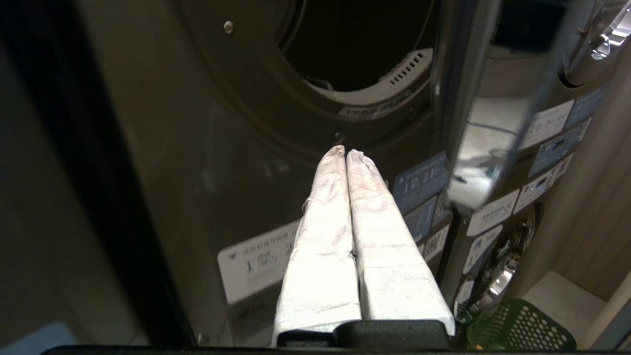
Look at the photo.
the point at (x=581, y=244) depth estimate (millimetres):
1532
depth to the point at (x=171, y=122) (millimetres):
289
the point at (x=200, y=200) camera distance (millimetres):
341
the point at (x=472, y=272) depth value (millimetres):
1042
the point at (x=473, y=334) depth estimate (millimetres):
1364
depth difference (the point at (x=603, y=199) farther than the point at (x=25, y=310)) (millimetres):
1114
